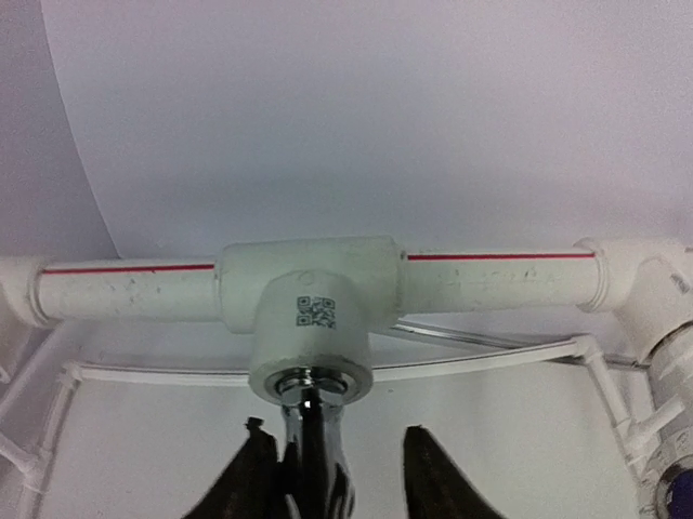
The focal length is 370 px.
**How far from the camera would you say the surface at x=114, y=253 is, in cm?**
About 74.9 cm from the camera.

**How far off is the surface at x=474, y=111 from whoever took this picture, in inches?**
Somewhere near 15.4 in.

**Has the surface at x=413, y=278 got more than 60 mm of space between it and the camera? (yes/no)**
Yes.

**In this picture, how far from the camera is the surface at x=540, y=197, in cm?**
That's 43.1 cm.

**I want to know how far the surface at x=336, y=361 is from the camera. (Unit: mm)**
The depth is 101 mm.

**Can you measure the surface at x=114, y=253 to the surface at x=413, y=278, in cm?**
Around 82.2 cm.

